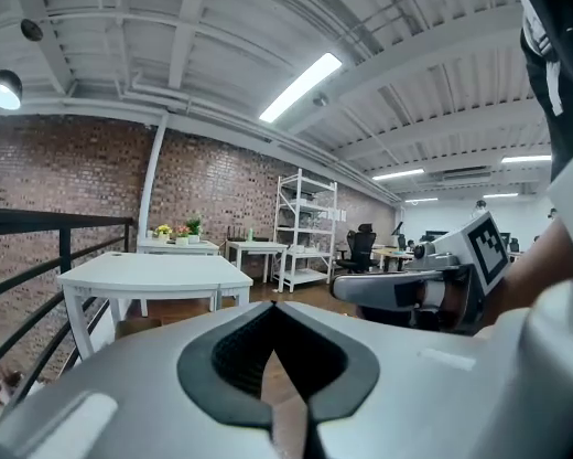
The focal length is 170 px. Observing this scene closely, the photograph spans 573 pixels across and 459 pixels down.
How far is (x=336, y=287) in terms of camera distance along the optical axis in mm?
159

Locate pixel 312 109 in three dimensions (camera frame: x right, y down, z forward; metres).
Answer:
(0.413, -1.758, 2.128)

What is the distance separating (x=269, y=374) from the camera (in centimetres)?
75.0

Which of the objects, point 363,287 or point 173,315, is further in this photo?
point 173,315

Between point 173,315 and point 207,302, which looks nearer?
point 173,315

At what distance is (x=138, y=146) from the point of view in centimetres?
164.5

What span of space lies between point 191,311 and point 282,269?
48.85 inches

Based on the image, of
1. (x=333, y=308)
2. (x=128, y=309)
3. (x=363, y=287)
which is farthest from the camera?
(x=333, y=308)

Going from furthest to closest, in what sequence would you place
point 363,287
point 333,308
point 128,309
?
1. point 333,308
2. point 128,309
3. point 363,287

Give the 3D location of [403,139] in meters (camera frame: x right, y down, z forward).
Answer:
(2.166, -1.605, 2.495)

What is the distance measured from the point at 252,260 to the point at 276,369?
150.6 centimetres

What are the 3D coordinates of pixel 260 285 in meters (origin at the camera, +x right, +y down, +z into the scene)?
(-0.328, 0.725, 2.073)

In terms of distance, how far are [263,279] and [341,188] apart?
264.9cm

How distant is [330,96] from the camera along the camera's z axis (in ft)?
6.024

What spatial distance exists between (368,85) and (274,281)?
2822 millimetres

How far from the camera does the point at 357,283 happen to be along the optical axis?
155 mm

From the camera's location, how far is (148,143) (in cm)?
172.1

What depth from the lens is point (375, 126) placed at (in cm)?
258.9

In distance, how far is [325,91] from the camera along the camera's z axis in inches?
73.06

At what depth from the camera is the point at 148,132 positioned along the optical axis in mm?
1706

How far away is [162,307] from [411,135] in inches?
169.42

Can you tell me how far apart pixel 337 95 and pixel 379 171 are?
9.111ft
